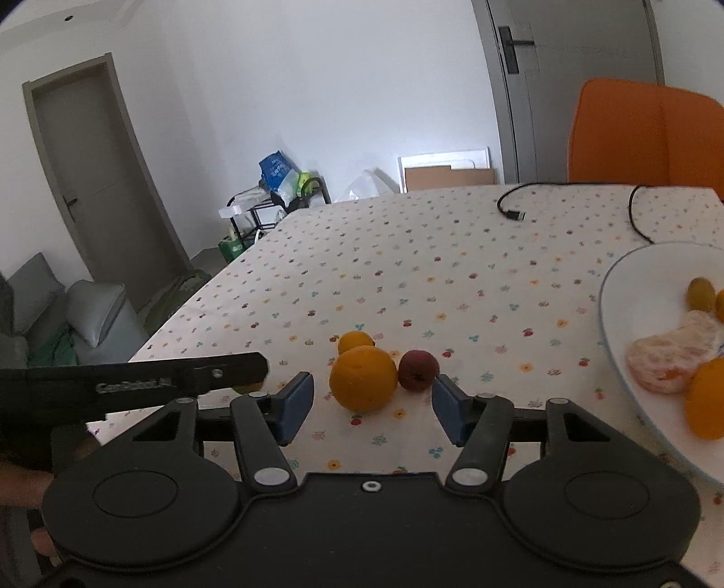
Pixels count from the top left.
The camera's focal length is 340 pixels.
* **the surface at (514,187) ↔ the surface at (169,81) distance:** 246.1 centimetres
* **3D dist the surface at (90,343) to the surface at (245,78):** 164.7 centimetres
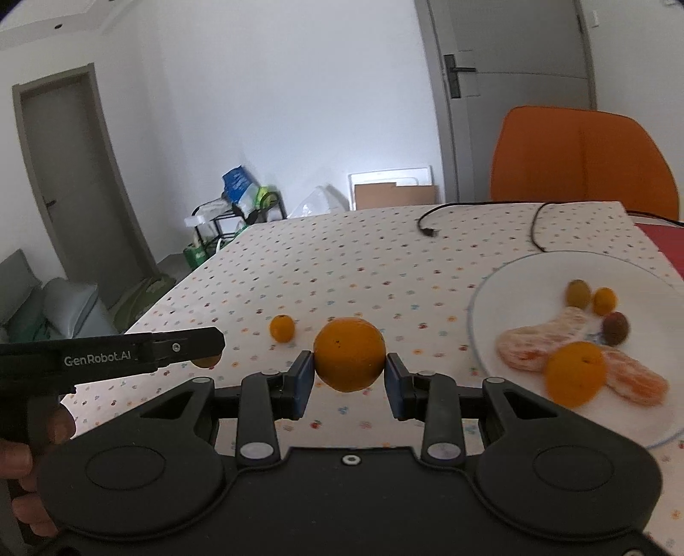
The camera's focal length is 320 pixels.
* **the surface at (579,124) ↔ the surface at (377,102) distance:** 118.0 centimetres
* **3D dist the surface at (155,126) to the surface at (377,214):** 228.5 centimetres
